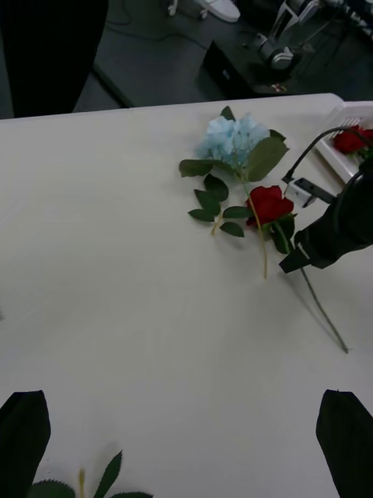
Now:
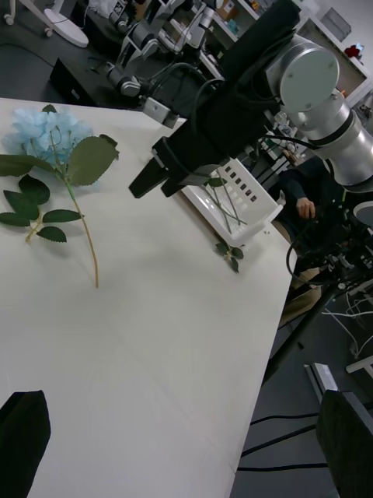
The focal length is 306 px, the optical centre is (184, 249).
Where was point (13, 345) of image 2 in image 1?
[206, 321]
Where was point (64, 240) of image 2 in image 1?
[241, 234]
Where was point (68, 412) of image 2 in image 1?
[246, 383]
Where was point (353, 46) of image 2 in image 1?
out of view
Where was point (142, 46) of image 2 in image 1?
[300, 11]
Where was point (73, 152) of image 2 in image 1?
[250, 153]
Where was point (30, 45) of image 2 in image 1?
[188, 31]
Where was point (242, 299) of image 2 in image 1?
out of view
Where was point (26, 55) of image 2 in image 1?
[184, 42]
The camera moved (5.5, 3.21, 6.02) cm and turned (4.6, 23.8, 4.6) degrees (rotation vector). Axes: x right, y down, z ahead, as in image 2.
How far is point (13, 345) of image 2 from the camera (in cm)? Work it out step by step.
Same point in image 1: (206, 321)
Lens distortion: small
With the camera's turn undone = (206, 321) rotated by (-4.6, -23.8, -4.6) degrees = (81, 356)
Disparity in x = 81 - 13 = 68 px
Pixels from centre = 81 - 184 = -103 px
Depth = (focal length * move right - pixels from centre * move ahead) / disparity = (306 * 5.5 - (-103) * 6.02) / 68 = (1683 - (-620.06)) / 68 = 2303.06 / 68 = 33.9 cm
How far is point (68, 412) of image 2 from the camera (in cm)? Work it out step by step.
Same point in image 1: (246, 383)
Lens distortion: small
With the camera's turn undone = (246, 383) rotated by (-4.6, -23.8, -4.6) degrees = (129, 413)
Disparity in x = 129 - 68 = 61 px
Pixels from centre = 129 - 184 = -55 px
Depth = (focal length * move right - pixels from centre * move ahead) / disparity = (306 * 5.5 - (-55) * 6.02) / 61 = (1683 - (-331.1)) / 61 = 2014.1 / 61 = 33.0 cm
